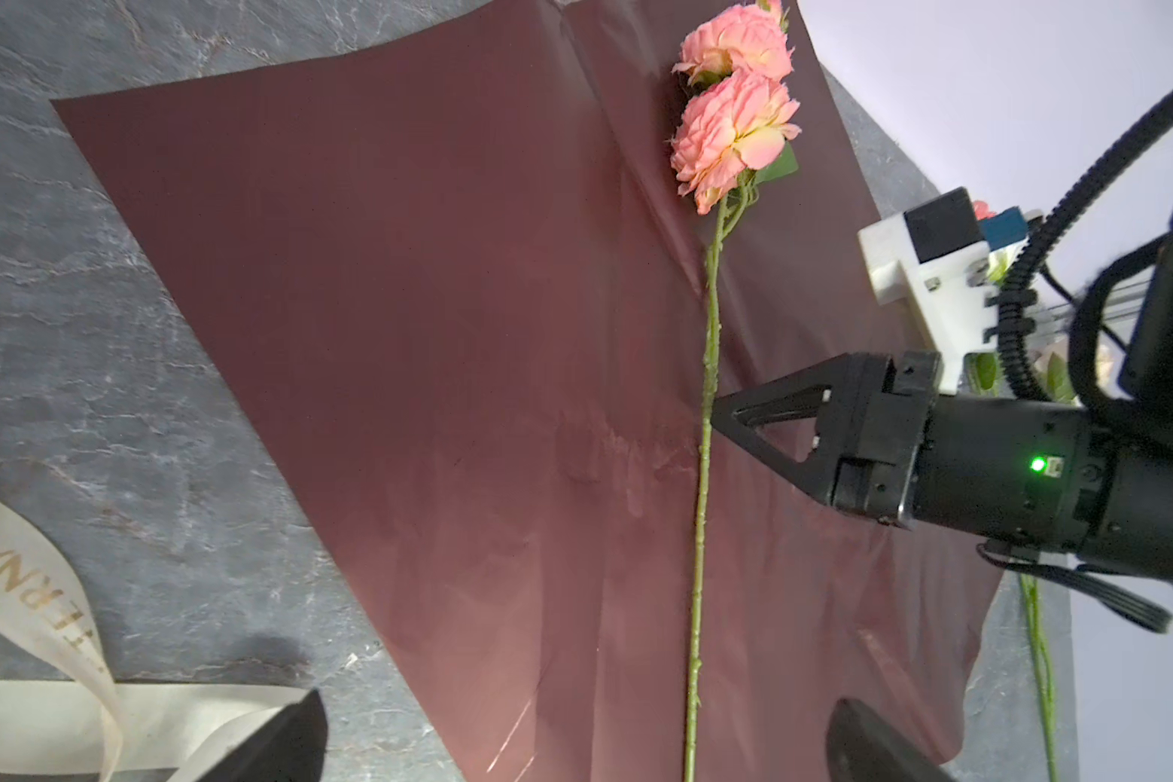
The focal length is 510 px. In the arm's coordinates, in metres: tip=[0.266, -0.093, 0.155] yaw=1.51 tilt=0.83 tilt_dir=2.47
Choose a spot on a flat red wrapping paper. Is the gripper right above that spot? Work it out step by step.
Flat red wrapping paper: pixel (415, 314)
Where the gripper would land: (376, 634)
Offset right in the picture ≈ 0.009 m
Offset up in the picture ≈ 0.134 m
Picture right, in the arm's axes = (cos(yaw), sin(yaw)) = (cos(1.51), sin(1.51)) = (0.061, 0.998)
Picture up, in the arm's axes = (-sin(yaw), cos(yaw)) = (-0.998, 0.061)
Move = offset right × picture right + offset up × picture up = 0.009 × (0.061, 0.998) + 0.134 × (-0.998, 0.061) = (-0.133, 0.017) m
New position = tip + move = (0.266, -0.093) + (-0.133, 0.017) = (0.133, -0.076) m
Distance to move = √((-0.133)² + 0.017²) = 0.134 m
Lined up (within 0.02 m)? 0.134 ≥ 0.02, so no
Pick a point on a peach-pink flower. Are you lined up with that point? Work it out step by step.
Peach-pink flower: pixel (732, 141)
Where the gripper would land: (376, 634)
Offset right in the picture ≈ 0.172 m
Offset up in the picture ≈ 0.251 m
Picture right, in the arm's axes = (cos(yaw), sin(yaw)) = (cos(1.51), sin(1.51)) = (0.061, 0.998)
Picture up, in the arm's axes = (-sin(yaw), cos(yaw)) = (-0.998, 0.061)
Move = offset right × picture right + offset up × picture up = 0.172 × (0.061, 0.998) + 0.251 × (-0.998, 0.061) = (-0.240, 0.187) m
New position = tip + move = (0.266, -0.093) + (-0.240, 0.187) = (0.026, 0.094) m
Distance to move = √((-0.240)² + 0.187²) = 0.304 m
Lined up (within 0.02 m)? 0.304 ≥ 0.02, so no
